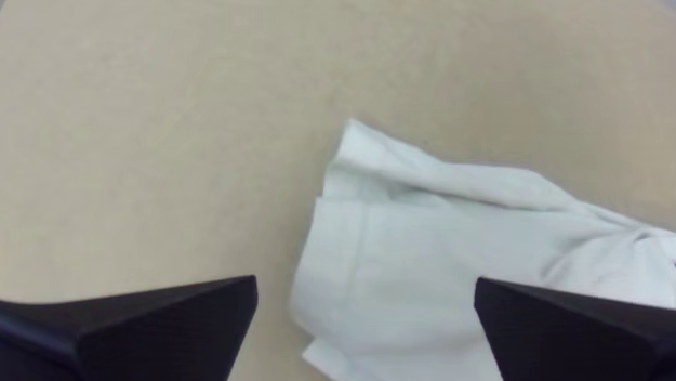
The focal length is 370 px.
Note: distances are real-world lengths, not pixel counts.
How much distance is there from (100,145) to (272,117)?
113 millimetres

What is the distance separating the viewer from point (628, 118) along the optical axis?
0.242 meters

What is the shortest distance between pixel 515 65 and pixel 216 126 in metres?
0.209

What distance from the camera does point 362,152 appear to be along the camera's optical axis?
0.667 feet

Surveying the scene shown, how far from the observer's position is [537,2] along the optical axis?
0.264m

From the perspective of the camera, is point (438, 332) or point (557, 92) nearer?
point (438, 332)

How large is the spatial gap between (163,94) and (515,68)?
0.790ft

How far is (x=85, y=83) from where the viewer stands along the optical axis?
20.9 cm

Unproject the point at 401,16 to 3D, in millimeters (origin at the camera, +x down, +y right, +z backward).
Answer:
(-123, 44, -241)

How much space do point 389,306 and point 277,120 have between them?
0.120 metres

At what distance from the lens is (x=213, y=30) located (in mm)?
226

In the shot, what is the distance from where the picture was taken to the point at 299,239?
7.67 inches

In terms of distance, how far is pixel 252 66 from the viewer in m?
0.220

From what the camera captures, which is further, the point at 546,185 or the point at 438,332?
the point at 546,185

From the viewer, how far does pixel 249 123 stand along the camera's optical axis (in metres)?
0.210

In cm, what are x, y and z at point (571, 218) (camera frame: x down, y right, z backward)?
(1.7, 14.3, -19.6)

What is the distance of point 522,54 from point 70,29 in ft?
1.165

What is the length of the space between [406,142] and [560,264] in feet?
0.379

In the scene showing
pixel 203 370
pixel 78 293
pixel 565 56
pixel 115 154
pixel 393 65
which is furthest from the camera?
pixel 565 56

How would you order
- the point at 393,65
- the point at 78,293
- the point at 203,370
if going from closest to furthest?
1. the point at 203,370
2. the point at 78,293
3. the point at 393,65

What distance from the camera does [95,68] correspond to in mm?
212

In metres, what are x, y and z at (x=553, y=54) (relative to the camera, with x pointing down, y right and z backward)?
(-0.110, 0.170, -0.249)

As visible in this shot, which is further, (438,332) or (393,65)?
(393,65)
